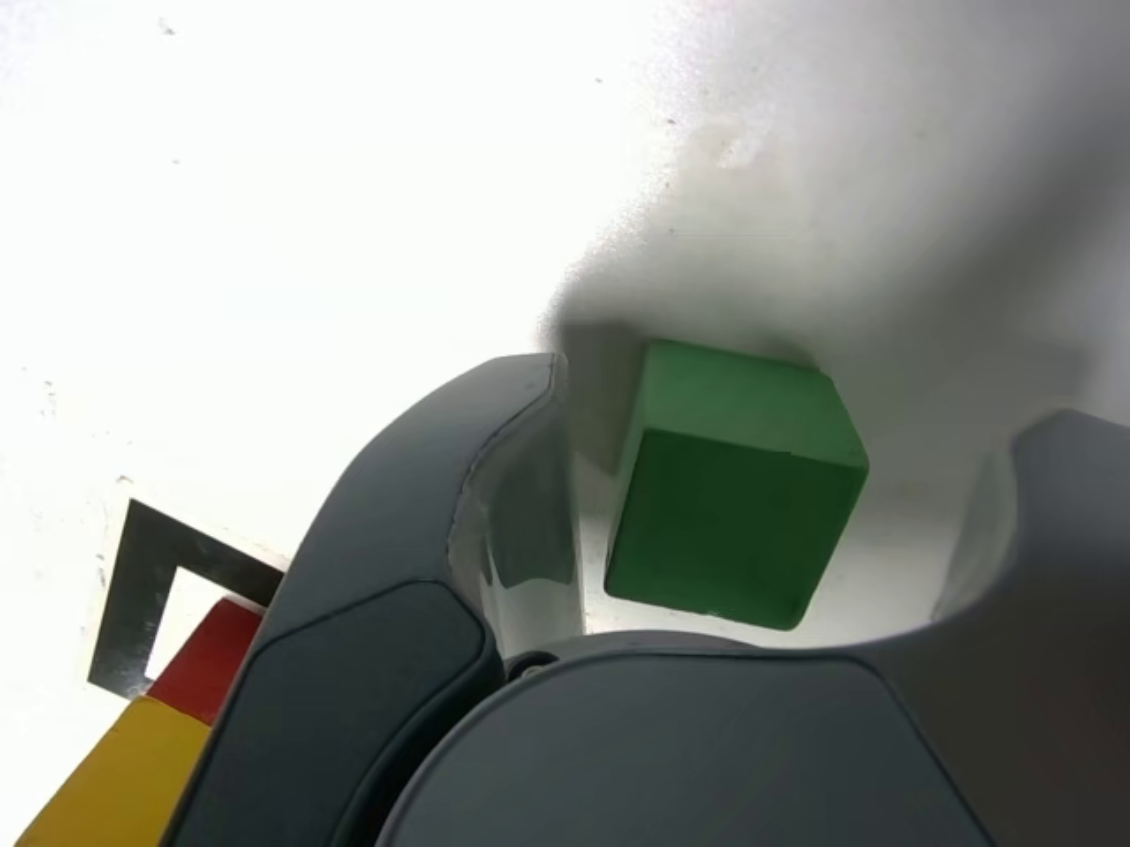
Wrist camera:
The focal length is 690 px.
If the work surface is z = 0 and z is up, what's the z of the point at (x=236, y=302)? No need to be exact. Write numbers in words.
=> zero centimetres
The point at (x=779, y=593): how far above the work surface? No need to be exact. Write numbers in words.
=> four centimetres
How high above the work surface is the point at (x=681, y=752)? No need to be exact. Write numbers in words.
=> eleven centimetres
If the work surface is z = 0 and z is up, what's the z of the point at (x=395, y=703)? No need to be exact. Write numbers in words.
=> ten centimetres
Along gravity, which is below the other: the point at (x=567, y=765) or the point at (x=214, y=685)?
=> the point at (x=214, y=685)
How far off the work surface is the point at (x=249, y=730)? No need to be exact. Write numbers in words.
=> eleven centimetres
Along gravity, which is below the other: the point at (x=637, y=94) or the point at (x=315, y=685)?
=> the point at (x=637, y=94)
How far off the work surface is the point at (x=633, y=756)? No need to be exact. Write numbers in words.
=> eleven centimetres
